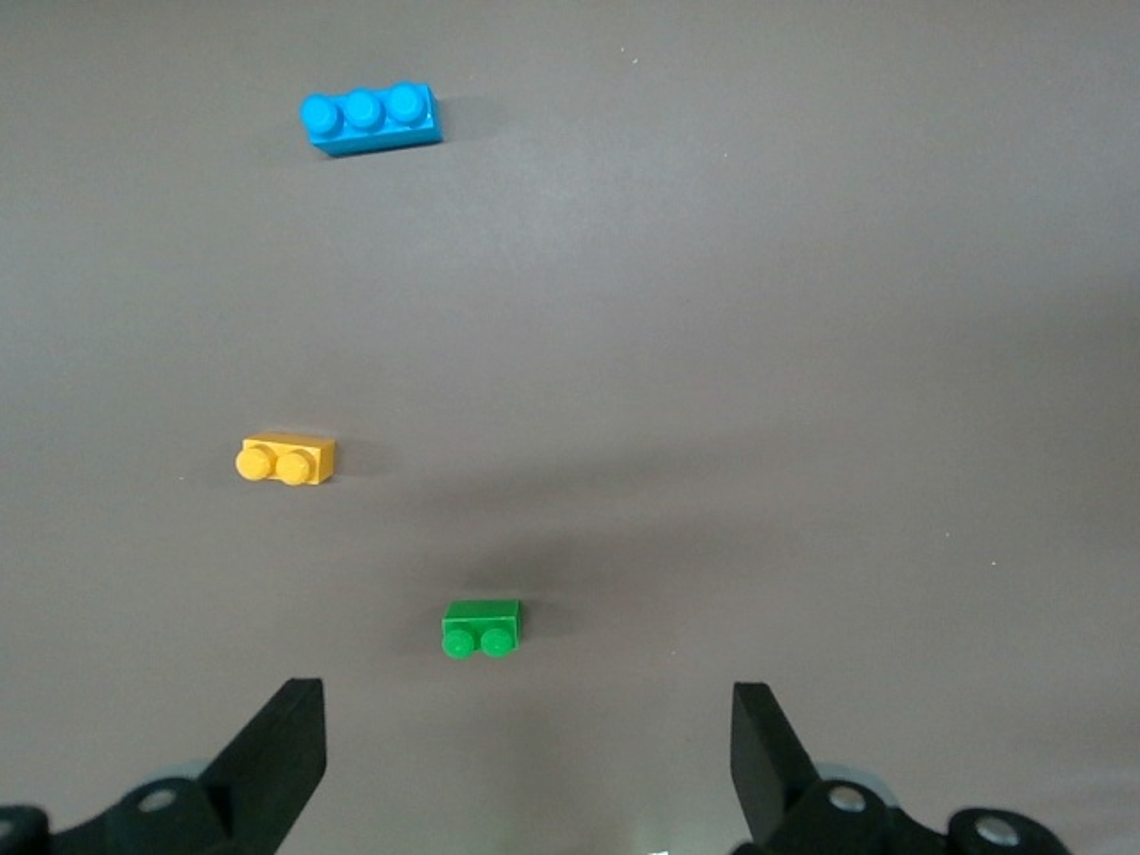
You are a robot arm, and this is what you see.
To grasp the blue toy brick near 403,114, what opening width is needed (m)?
Maybe 0.048 m.
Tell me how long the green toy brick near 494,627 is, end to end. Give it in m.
0.066 m, roughly.
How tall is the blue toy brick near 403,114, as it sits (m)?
I'd say 0.048 m.
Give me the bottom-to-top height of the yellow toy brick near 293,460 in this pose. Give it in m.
Its top is 0.052 m up.
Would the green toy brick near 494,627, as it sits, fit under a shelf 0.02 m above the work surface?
Nope
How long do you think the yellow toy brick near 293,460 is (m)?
It's 0.072 m long.
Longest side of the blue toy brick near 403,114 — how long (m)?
Estimated 0.096 m.
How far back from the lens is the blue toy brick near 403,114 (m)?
About 0.506 m from the camera.
